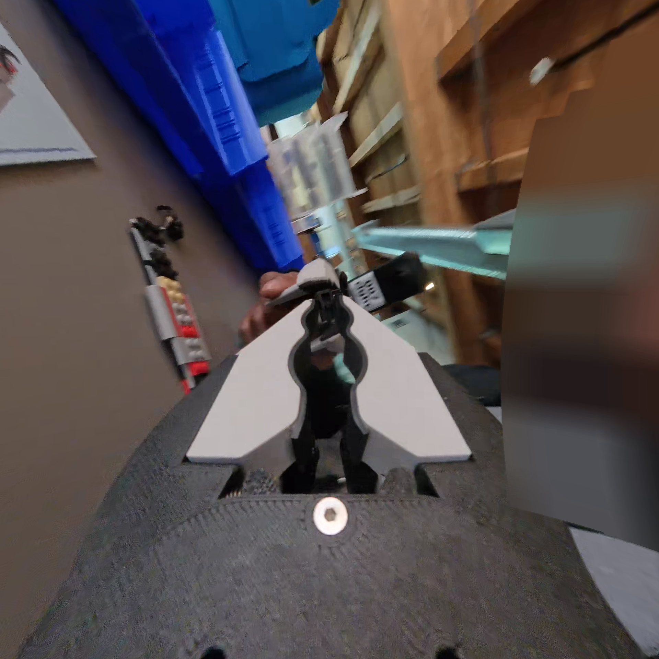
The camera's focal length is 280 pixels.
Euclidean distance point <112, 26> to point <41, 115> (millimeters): 126
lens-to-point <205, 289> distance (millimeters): 260
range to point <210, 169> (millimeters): 317
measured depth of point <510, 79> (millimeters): 2650
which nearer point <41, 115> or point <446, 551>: point <446, 551>
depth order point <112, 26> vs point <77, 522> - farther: point <112, 26>
